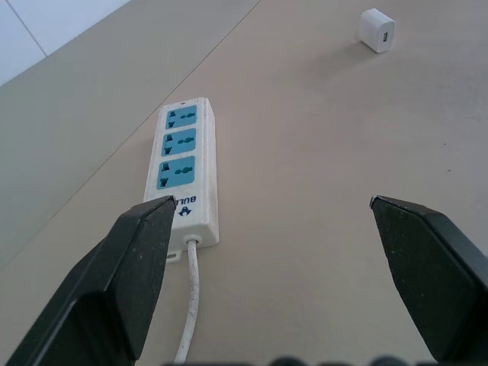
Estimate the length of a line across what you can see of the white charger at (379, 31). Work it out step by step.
Real span ≈ 4.3 cm
Endpoints: (359, 28), (393, 33)
Apparent span = √((393 − 359)² + (33 − 28)²) = 34 px
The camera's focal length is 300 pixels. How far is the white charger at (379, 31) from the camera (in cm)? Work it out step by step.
Distance = focal length × real span / apparent span = 300 × 4.3 / 34 = 37.9 cm
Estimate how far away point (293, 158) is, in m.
0.28
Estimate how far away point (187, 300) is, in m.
0.22
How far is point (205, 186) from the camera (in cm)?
23.8
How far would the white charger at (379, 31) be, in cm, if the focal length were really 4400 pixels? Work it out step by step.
Distance = focal length × real span / apparent span = 4400 × 4.3 / 34 = 556.5 cm
